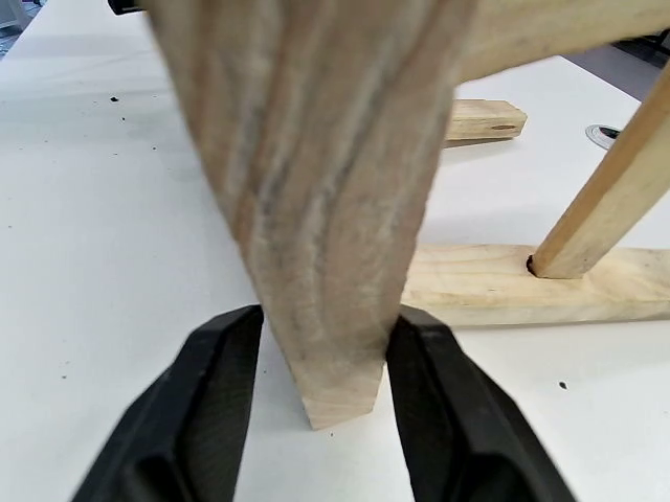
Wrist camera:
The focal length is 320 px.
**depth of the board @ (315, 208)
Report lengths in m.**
Maybe 0.058m.

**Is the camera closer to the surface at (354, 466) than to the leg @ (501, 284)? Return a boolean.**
true

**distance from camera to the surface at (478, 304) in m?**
Close to 0.144m.

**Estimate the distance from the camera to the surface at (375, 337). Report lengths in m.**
Close to 0.082m.

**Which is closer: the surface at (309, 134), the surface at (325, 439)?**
The surface at (309, 134), I think.

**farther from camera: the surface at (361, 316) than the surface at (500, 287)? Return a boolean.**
false

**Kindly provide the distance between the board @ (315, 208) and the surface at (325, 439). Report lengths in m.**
Just about 0.098m.

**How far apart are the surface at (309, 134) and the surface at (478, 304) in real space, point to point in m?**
0.123m

